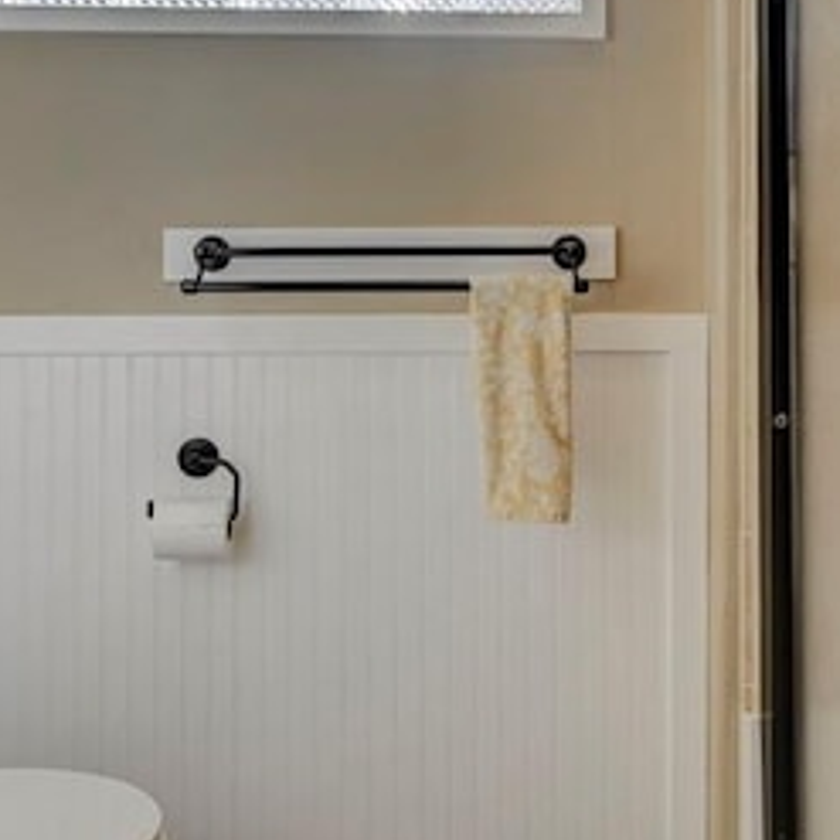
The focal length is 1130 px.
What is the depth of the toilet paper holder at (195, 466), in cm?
181.1
